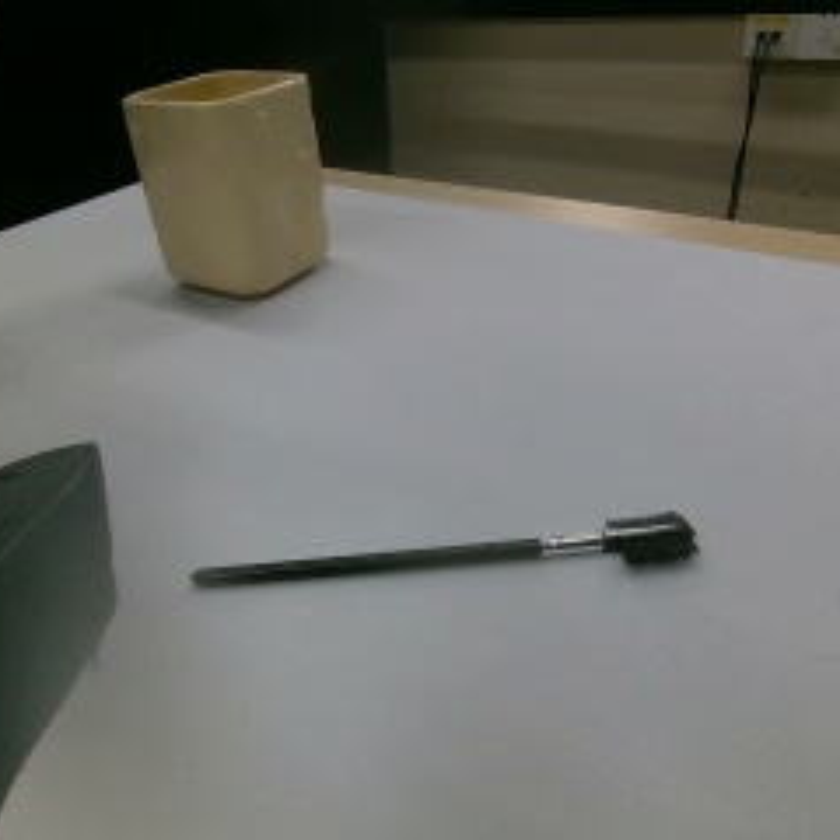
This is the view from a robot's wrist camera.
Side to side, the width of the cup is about 9.8 cm.
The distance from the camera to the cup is 38.3 cm.
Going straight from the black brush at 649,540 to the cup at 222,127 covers 28.9 cm.
